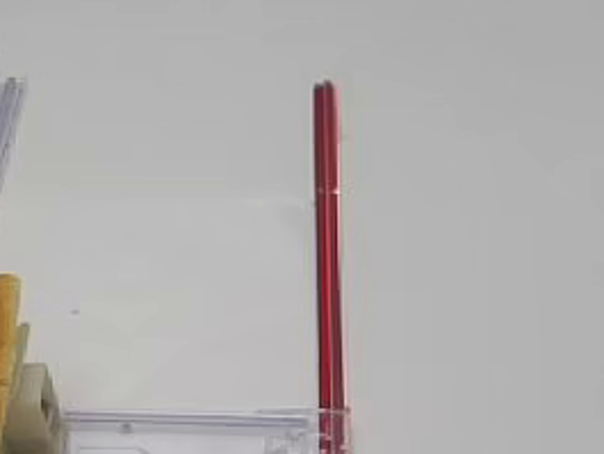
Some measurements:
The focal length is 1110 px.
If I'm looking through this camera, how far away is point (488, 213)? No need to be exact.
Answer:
about 20 inches
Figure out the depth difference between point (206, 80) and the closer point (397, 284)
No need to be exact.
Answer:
about 4 inches
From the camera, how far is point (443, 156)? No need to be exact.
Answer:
about 22 inches
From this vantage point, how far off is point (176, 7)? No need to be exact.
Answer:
about 25 inches
